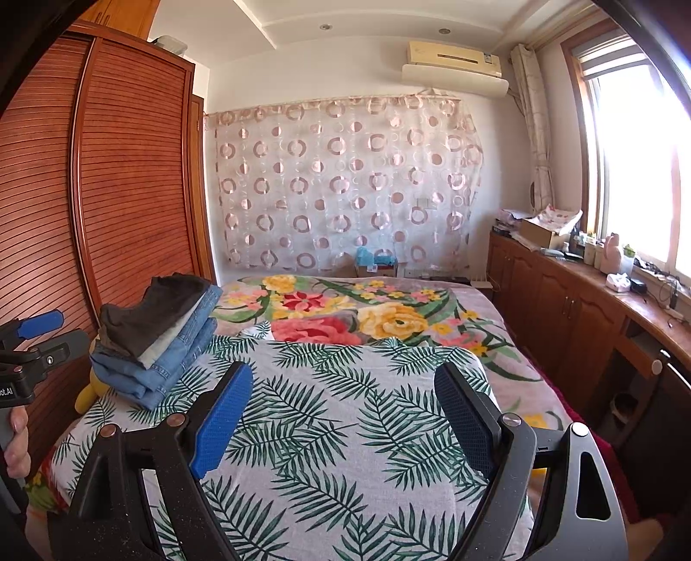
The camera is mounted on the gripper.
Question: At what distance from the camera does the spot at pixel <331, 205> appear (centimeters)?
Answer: 202.7

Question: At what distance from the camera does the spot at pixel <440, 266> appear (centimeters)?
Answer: 209.7

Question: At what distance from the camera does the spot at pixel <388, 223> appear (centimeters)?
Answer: 204.4

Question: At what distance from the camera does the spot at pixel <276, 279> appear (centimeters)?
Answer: 157.5

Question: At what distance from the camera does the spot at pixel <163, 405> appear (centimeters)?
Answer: 33.4

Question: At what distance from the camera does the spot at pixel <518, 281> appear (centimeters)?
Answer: 154.3

